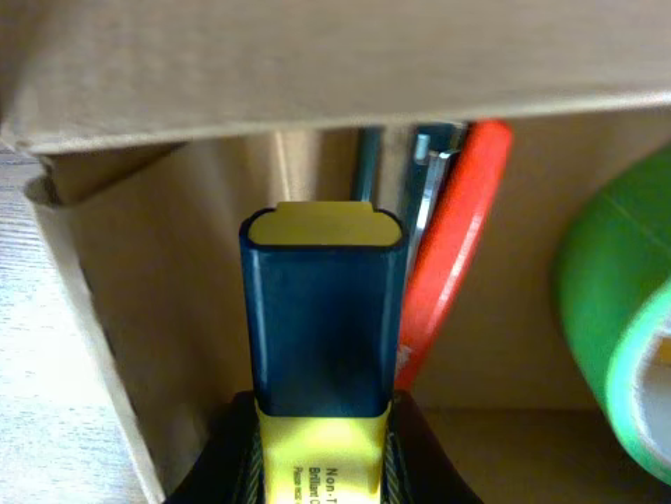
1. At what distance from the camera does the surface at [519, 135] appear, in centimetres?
13.5 centimetres
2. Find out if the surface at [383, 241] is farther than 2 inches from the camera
yes
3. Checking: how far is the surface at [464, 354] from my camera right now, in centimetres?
17.2 centimetres
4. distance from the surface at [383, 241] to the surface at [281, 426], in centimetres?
3.8 centimetres
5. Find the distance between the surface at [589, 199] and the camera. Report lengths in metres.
0.141 metres
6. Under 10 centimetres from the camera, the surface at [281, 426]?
yes
